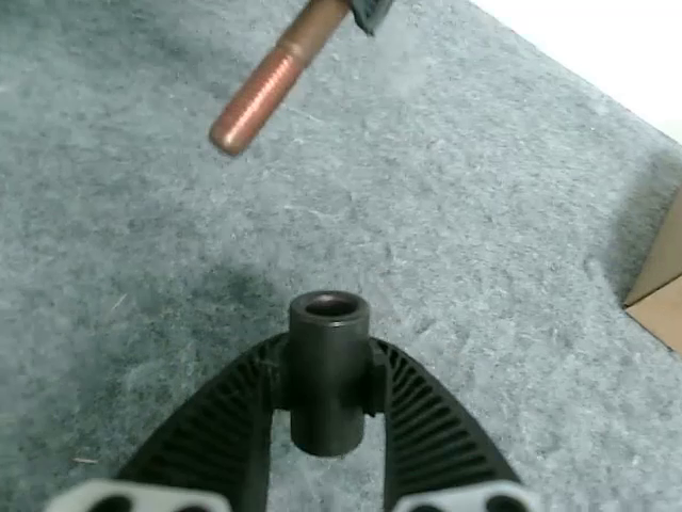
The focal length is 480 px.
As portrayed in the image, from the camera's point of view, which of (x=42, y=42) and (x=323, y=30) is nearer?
(x=323, y=30)

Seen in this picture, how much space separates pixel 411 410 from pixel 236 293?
118 millimetres

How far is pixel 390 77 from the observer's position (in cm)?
32.2

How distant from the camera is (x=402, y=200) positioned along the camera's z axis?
0.260 metres

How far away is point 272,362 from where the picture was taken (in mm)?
112

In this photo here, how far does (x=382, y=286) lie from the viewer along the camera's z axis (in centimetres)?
22.4

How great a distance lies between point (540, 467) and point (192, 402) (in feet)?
0.527

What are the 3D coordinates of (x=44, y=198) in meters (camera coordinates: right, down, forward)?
(-0.126, -0.023, 0.197)

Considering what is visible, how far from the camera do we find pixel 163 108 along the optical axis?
0.243 m

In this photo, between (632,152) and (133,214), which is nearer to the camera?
(133,214)

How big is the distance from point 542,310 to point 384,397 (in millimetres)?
161

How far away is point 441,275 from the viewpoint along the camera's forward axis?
0.239 metres

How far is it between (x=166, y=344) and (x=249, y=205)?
0.251ft

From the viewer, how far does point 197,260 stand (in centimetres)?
20.2

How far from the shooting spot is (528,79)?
37.9cm

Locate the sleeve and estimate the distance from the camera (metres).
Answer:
(329, 404), 0.114 metres

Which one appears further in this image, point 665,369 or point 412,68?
point 412,68

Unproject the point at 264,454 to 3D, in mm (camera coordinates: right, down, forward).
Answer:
(-18, 41, 98)
